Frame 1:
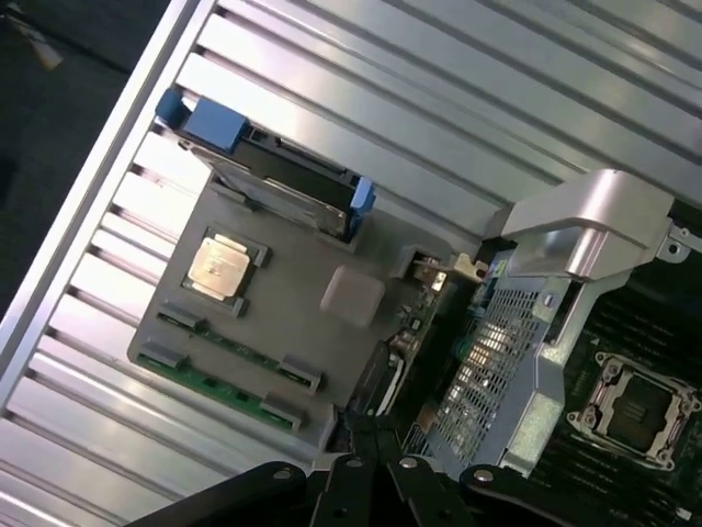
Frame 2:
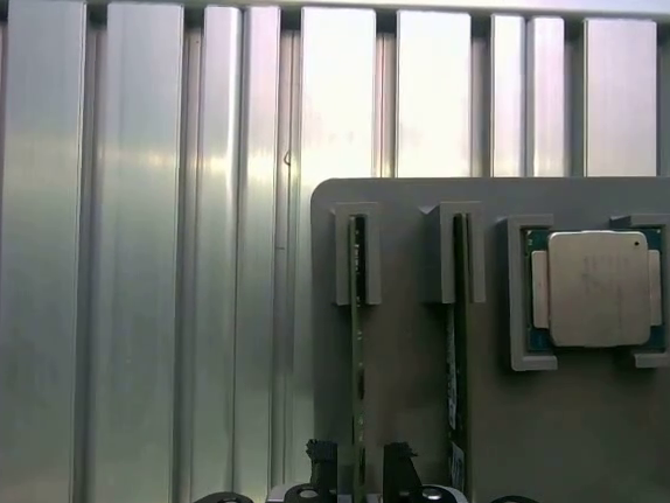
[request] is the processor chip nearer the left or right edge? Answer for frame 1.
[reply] Left
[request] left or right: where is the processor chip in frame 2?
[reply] Right
